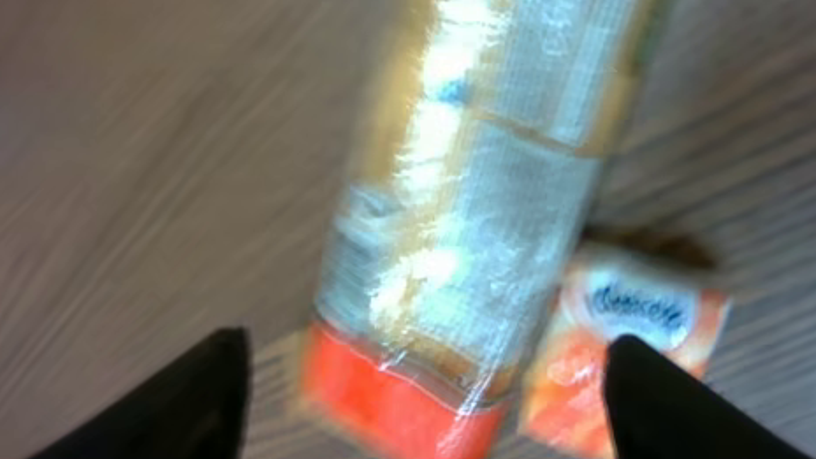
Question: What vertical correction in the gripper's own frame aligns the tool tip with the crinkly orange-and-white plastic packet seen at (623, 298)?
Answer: down 5.0 centimetres

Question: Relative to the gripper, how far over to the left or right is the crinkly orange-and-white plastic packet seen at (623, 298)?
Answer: right 6.3 centimetres

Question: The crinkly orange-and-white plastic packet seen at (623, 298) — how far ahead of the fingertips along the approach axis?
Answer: 7.9 centimetres

